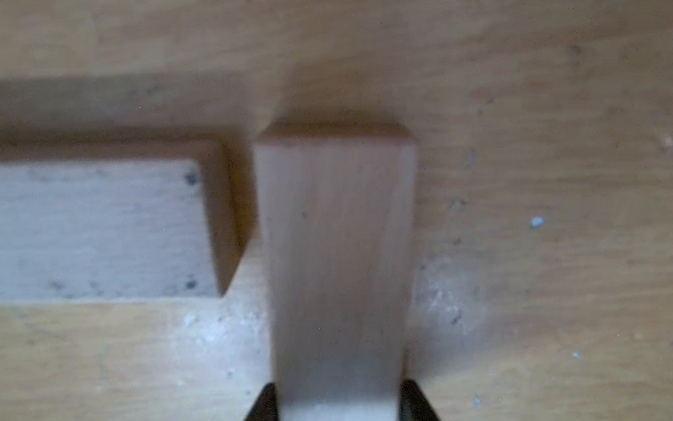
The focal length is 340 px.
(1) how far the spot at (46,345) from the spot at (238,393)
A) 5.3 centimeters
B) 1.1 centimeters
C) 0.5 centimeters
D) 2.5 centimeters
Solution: A
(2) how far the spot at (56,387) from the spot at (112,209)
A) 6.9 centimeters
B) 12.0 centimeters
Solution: A
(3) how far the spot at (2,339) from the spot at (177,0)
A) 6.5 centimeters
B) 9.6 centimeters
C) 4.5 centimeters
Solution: B
